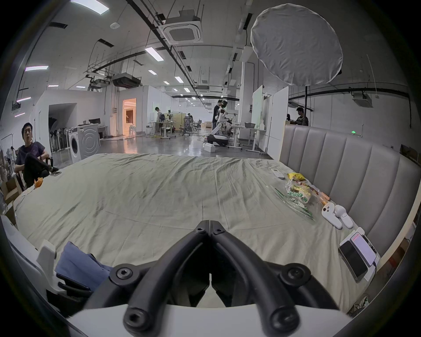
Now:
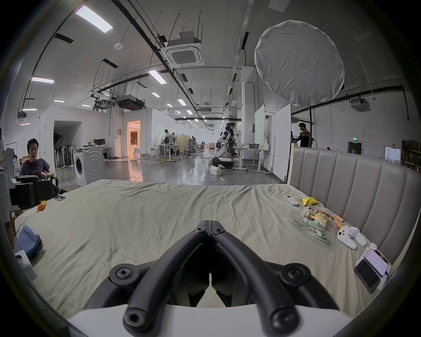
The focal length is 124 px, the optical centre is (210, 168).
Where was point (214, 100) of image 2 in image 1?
[213, 78]
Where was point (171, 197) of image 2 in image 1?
[160, 164]
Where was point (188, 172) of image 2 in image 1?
[183, 149]
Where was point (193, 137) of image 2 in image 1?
[189, 115]
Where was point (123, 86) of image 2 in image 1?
[119, 64]
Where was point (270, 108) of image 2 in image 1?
[269, 90]
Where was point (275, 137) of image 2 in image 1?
[271, 118]
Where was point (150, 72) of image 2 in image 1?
[147, 49]
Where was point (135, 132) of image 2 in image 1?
[131, 110]
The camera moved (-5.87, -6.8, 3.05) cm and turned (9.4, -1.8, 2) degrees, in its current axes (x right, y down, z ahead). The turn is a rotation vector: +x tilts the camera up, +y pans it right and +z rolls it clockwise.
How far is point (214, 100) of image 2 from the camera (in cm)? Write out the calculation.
In image 1: (213, 78)
Lens distortion: too large to triangulate
Depth by eye: about 738.7 cm
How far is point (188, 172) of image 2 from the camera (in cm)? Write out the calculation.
In image 1: (183, 149)
Lens distortion: small
With the camera's turn undone = (183, 149) rotated by (-9.4, 1.8, -2) degrees = (187, 170)
Disparity in y = 170 - 172 = -2 px, too small to triangulate
Depth by eye: about 366.2 cm
